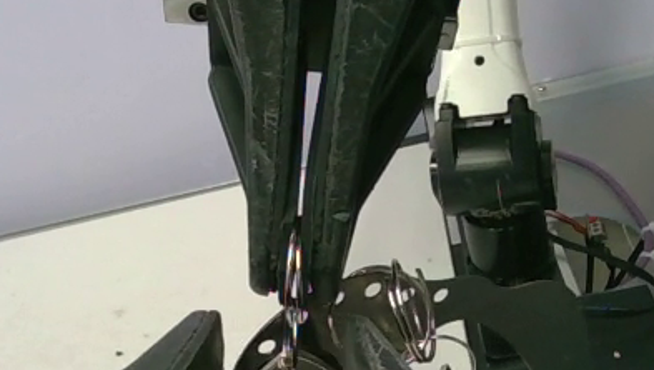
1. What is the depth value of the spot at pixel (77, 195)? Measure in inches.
36in
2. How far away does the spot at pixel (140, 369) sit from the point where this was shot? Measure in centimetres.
10cm
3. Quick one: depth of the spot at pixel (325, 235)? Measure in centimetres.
14cm
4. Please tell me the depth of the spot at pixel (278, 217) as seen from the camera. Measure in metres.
0.14m
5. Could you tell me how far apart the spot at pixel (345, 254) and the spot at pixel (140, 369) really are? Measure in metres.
0.06m
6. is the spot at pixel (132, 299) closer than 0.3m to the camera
no
